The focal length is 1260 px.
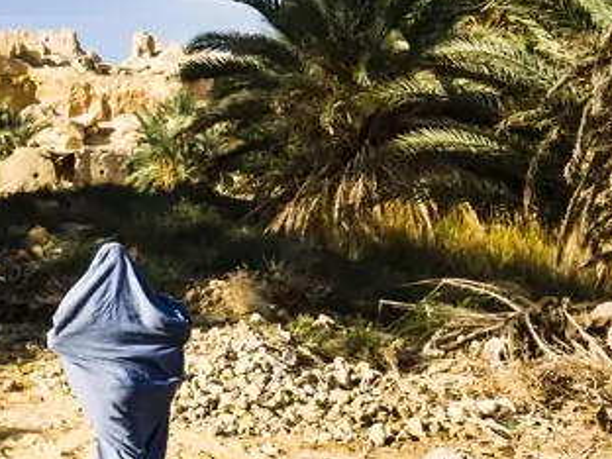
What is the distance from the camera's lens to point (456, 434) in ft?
27.6

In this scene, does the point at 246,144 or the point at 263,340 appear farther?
the point at 246,144

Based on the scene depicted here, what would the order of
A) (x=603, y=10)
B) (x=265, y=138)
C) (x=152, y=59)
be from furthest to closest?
(x=152, y=59) > (x=265, y=138) > (x=603, y=10)

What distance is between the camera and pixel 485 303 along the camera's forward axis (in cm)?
1122

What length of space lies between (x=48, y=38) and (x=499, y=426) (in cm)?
6341

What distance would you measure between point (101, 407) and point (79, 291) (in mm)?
566

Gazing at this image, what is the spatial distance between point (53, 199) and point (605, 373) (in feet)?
35.7

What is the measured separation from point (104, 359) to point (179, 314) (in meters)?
0.42

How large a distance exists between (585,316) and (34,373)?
14.6 ft

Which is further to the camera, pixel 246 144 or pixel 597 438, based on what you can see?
pixel 246 144

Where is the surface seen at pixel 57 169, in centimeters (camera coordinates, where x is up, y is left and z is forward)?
(147, 609, 3067)

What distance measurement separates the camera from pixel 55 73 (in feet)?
193

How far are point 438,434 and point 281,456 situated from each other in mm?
1181

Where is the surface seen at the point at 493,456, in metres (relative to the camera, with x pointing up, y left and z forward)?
(-1.43, -1.18, 8.02)

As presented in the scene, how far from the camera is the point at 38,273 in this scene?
12.6 meters

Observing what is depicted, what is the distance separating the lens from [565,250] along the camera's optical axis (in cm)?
1232

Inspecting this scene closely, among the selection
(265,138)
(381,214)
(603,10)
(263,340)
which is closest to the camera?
(263,340)

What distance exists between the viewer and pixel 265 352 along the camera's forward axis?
31.7ft

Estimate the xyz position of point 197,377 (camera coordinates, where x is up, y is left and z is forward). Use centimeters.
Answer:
(-108, 79, 916)

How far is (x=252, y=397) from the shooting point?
8.79 meters

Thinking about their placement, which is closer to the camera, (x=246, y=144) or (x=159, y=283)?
(x=159, y=283)

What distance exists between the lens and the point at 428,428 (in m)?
8.47

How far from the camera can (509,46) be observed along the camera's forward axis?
13796 millimetres
